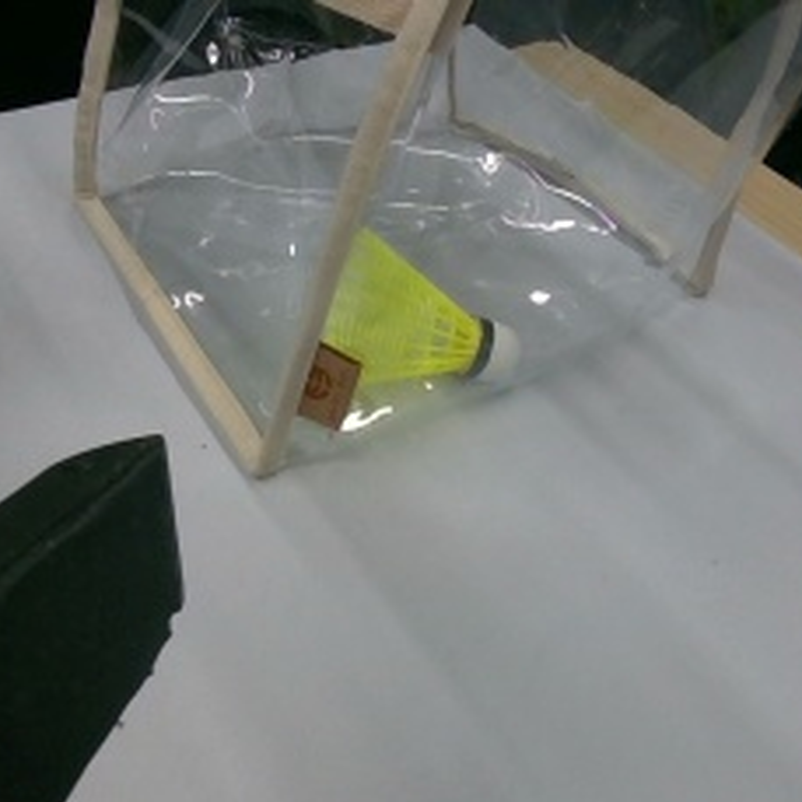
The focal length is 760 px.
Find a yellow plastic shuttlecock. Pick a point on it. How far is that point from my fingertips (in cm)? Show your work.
Where the fingertips would meet: pixel (535, 463), depth ≈ 11.2 cm
Yellow plastic shuttlecock: pixel (401, 327), depth ≈ 29.1 cm
Forward = object depth - fingertip depth = 29.1 - 11.2 = 17.9 cm
Right of the fingertips ≈ -3.7 cm
Down from the fingertips ≈ -4.2 cm
Total distance = sqrt(forward^2 + right^2 + down^2) = sqrt(17.9^2 + (-3.7)^2 + (-4.2)^2) = 18.8 cm
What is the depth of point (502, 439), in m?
0.315
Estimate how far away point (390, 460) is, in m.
0.301
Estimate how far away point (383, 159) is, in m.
0.239
